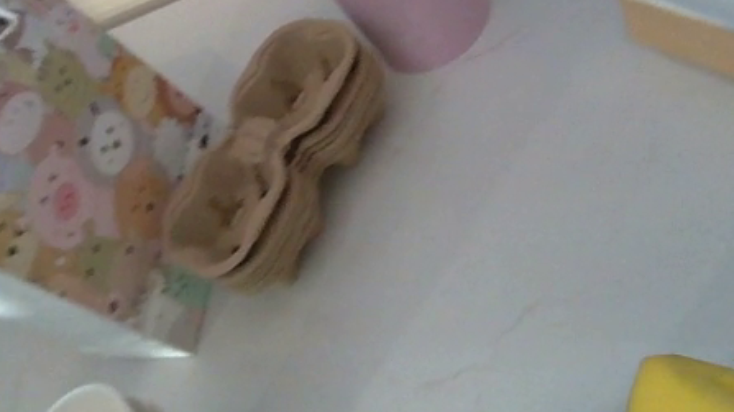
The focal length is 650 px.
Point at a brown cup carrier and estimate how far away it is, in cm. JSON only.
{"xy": [261, 215], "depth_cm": 43.6}
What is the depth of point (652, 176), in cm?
38.7
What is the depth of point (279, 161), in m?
0.46
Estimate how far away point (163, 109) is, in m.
0.54
